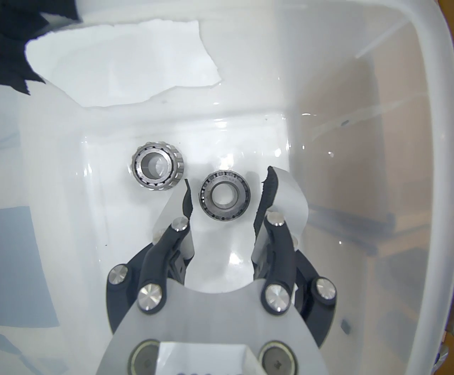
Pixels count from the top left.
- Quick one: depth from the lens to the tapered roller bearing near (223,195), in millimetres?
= 135
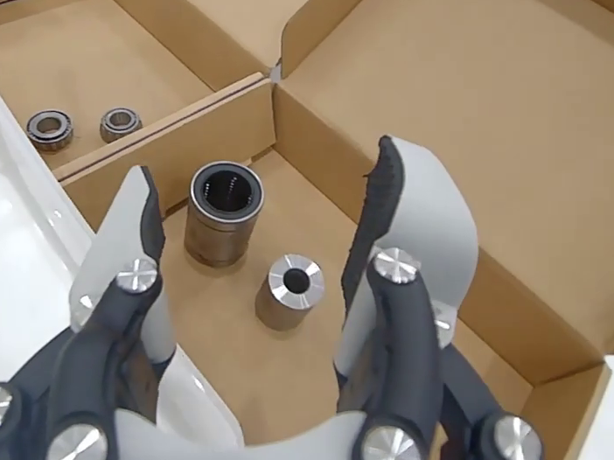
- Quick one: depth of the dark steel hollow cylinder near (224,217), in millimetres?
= 268
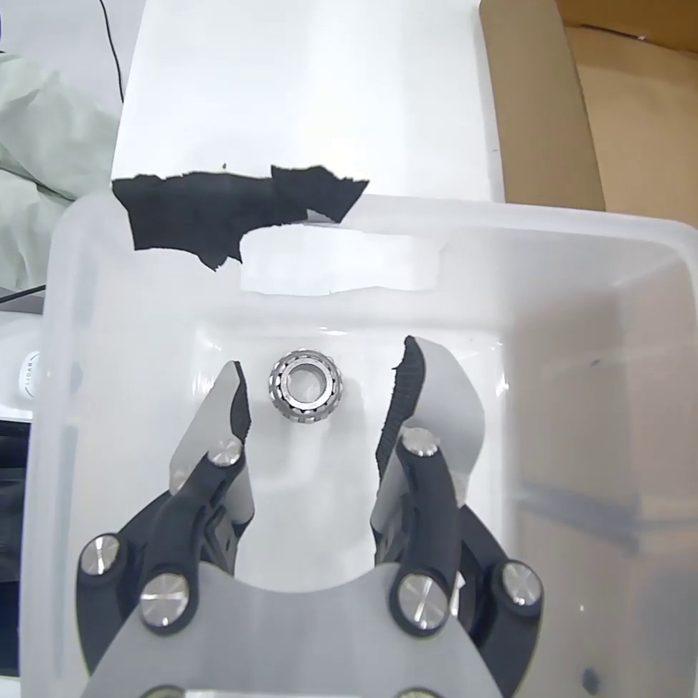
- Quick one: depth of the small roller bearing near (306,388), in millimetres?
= 176
